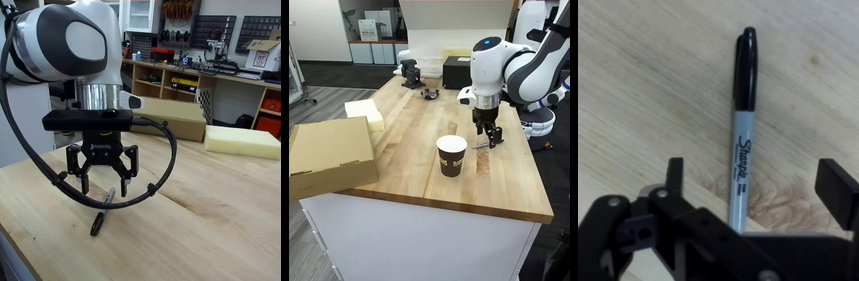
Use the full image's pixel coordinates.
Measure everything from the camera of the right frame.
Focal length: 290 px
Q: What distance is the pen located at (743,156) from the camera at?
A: 182 mm
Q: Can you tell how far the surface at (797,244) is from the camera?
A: 95 mm
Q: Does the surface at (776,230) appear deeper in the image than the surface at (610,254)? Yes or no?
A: Yes
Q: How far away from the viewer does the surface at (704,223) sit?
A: 92 mm
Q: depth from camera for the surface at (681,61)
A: 187 mm
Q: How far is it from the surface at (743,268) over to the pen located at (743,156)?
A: 112 mm
